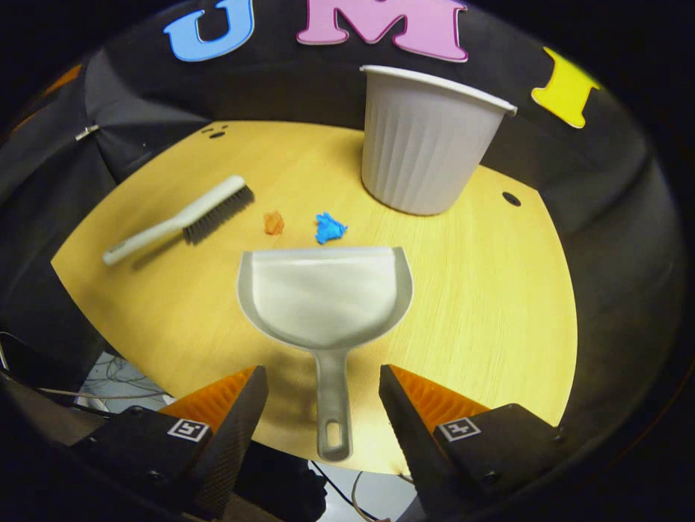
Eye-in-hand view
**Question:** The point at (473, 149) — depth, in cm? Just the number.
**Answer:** 26.0

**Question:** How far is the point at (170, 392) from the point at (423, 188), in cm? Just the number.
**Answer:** 47.0

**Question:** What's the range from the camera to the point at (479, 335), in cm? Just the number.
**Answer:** 27.3

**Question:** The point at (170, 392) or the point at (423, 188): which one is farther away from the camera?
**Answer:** point at (423, 188)

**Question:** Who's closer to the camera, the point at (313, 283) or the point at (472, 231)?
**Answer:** point at (313, 283)

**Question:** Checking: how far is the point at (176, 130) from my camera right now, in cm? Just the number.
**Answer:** 61.5

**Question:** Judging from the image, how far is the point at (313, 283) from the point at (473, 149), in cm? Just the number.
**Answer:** 29.9

